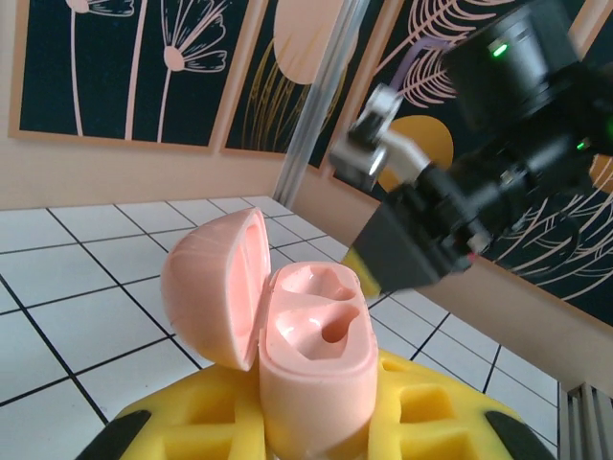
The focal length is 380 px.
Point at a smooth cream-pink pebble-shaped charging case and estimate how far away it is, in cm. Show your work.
Position in the image: (305, 313)
Opposite edges: (203, 226), (367, 428)
Size in pixels = √((367 - 203)² + (428 - 226)²) = 260 px
Real size ≈ 4.7 cm
Depth = focal length × real size / size in pixels = 380 × 4.7 / 260 = 6.9 cm
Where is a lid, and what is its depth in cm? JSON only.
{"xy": [215, 272], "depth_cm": 6.1}
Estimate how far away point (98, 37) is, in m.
0.484
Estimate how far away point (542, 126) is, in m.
0.255
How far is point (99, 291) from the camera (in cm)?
42.7
